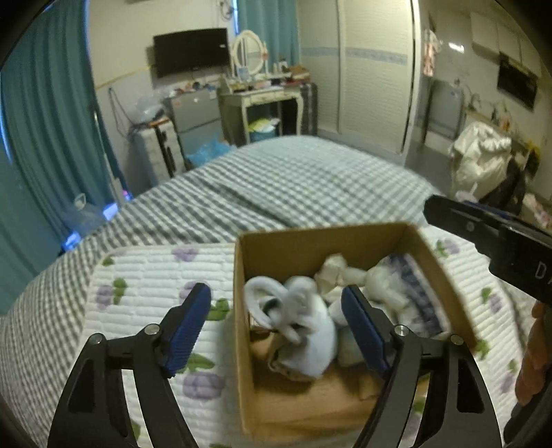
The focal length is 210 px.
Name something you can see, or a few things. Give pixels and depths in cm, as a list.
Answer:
- quilted floral mat [148, 276]: 26.9 cm
- open cardboard box [407, 248]: 23.3 cm

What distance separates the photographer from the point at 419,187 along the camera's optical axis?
0.41 meters

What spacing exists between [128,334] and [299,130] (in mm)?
2372

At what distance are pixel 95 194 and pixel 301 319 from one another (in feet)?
6.83

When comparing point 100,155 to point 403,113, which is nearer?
point 100,155

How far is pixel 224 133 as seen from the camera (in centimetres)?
181.8

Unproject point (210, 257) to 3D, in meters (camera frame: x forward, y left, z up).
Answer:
(0.303, 0.092, -0.038)

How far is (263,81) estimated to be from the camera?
5.480 feet

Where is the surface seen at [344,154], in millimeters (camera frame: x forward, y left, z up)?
(515, -186, 203)

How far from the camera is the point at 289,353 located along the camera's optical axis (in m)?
0.17

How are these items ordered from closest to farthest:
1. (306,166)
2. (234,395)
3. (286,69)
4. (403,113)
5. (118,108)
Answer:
1. (234,395)
2. (306,166)
3. (118,108)
4. (403,113)
5. (286,69)

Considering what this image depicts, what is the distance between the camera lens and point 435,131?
2086 mm

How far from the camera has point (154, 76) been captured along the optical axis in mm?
1224

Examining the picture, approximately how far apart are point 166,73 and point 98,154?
0.90 metres

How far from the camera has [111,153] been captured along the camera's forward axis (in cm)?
133.5

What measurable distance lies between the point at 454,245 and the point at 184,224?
513 mm

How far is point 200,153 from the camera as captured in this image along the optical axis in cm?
133.8

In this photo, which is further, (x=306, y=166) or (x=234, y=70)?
(x=234, y=70)
